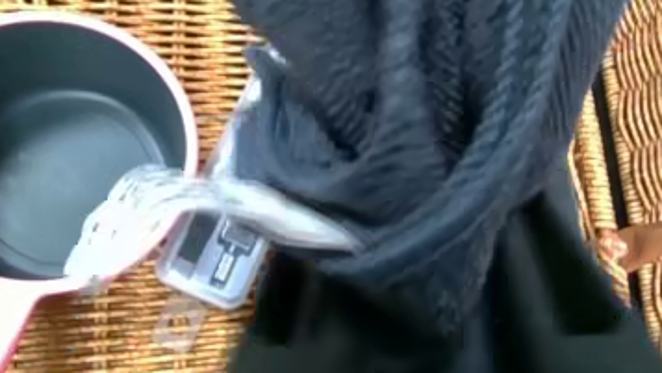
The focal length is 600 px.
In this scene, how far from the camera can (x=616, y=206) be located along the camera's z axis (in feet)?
0.972

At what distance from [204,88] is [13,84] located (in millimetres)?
73

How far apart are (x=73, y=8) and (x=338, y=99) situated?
21.3 cm

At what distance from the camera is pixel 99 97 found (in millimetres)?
243

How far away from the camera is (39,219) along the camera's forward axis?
23.2 cm

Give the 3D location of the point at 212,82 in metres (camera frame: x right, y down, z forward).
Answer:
(-0.052, -0.046, 0.266)

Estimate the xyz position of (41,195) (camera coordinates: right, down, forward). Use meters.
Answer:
(-0.110, 0.003, 0.235)

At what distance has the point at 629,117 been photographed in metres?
0.309

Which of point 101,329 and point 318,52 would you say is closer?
point 318,52

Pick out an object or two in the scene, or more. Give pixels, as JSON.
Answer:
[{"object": "clear packet", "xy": [199, 225]}, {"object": "cloth", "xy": [412, 104]}]

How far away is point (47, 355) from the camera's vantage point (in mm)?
224

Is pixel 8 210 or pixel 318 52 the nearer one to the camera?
pixel 318 52

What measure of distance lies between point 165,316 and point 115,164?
6.3 cm

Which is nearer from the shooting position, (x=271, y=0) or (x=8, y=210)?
(x=271, y=0)

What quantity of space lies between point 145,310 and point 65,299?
0.095ft

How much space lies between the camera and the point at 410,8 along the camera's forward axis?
0.079 m

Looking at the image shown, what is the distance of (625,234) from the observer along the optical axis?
0.223 m

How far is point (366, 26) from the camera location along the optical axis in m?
0.084
